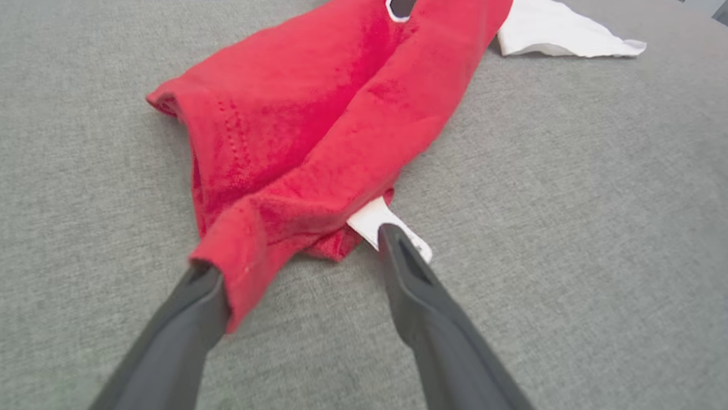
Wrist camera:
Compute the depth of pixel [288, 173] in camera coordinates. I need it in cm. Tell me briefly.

In this image, the depth of pixel [288, 173] is roughly 12.7 centimeters.

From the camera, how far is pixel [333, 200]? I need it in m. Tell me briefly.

The z-distance from the camera to pixel [333, 200] is 0.128 meters.

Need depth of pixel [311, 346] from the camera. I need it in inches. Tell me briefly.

The distance from the camera to pixel [311, 346] is 4.7 inches.

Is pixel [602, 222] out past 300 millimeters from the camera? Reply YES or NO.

NO

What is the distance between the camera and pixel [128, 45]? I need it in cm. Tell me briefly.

Pixel [128, 45] appears at a camera distance of 19.4 centimeters.

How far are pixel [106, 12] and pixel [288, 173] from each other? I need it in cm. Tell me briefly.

The estimated distance from pixel [288, 173] to pixel [106, 12] is 19.8 centimeters.

